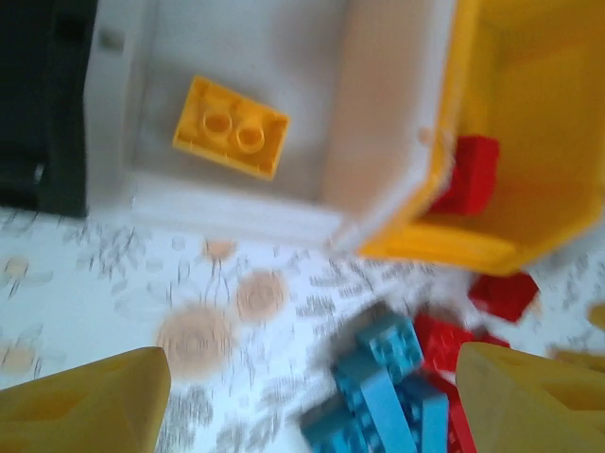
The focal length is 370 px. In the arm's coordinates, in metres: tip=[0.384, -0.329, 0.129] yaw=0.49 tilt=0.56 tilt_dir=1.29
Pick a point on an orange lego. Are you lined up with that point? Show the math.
Orange lego: pixel (232, 140)
Spot straight below the gripper: (226, 279)
Gap right in the image ≈ 0.001 m
Gap up in the image ≈ 0.071 m
Image right, in the arm's axes = (cos(yaw), sin(yaw)) = (cos(0.49), sin(0.49)) = (0.882, 0.471)
Image up, in the arm's axes = (-sin(yaw), cos(yaw)) = (-0.471, 0.882)
Move = gap right · image right + gap up · image up = 0.001 · (0.882, 0.471) + 0.071 · (-0.471, 0.882) = (-0.033, 0.063) m
Target = tip + move = (0.384, -0.329) + (-0.033, 0.063) = (0.351, -0.266) m
Length of the move = √((-0.033)² + 0.063²) = 0.071 m
Lined up (within 0.02 m)? 0.071 ≥ 0.02, so no
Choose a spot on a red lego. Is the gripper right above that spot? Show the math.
Red lego: pixel (470, 175)
Spot straight below the gripper: (226, 279)
Gap right in the image ≈ 0.137 m
Gap up in the image ≈ 0.056 m
Image right, in the arm's axes = (cos(yaw), sin(yaw)) = (cos(0.49), sin(0.49)) = (0.882, 0.471)
Image up, in the arm's axes = (-sin(yaw), cos(yaw)) = (-0.471, 0.882)
Move = gap right · image right + gap up · image up = 0.137 · (0.882, 0.471) + 0.056 · (-0.471, 0.882) = (0.094, 0.114) m
Target = tip + move = (0.384, -0.329) + (0.094, 0.114) = (0.478, -0.215) m
Length of the move = √(0.094² + 0.114²) = 0.148 m
Lined up (within 0.02 m)? 0.148 ≥ 0.02, so no
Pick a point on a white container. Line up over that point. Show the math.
White container: pixel (378, 142)
Spot straight below the gripper: (226, 279)
Gap right in the image ≈ 0.058 m
Gap up in the image ≈ 0.068 m
Image right, in the arm's axes = (cos(yaw), sin(yaw)) = (cos(0.49), sin(0.49)) = (0.882, 0.471)
Image up, in the arm's axes = (-sin(yaw), cos(yaw)) = (-0.471, 0.882)
Move = gap right · image right + gap up · image up = 0.058 · (0.882, 0.471) + 0.068 · (-0.471, 0.882) = (0.019, 0.087) m
Target = tip + move = (0.384, -0.329) + (0.019, 0.087) = (0.403, -0.242) m
Length of the move = √(0.019² + 0.087²) = 0.089 m
Lined up already (within 0.02 m)? 0.089 ≥ 0.02, so no
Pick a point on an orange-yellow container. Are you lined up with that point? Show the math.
Orange-yellow container: pixel (529, 113)
Spot straight below the gripper: (226, 279)
Gap right in the image ≈ 0.186 m
Gap up in the image ≈ 0.096 m
Image right, in the arm's axes = (cos(yaw), sin(yaw)) = (cos(0.49), sin(0.49)) = (0.882, 0.471)
Image up, in the arm's axes = (-sin(yaw), cos(yaw)) = (-0.471, 0.882)
Move = gap right · image right + gap up · image up = 0.186 · (0.882, 0.471) + 0.096 · (-0.471, 0.882) = (0.119, 0.172) m
Target = tip + move = (0.384, -0.329) + (0.119, 0.172) = (0.503, -0.157) m
Length of the move = √(0.119² + 0.172²) = 0.209 m
Lined up (within 0.02 m)? 0.209 ≥ 0.02, so no
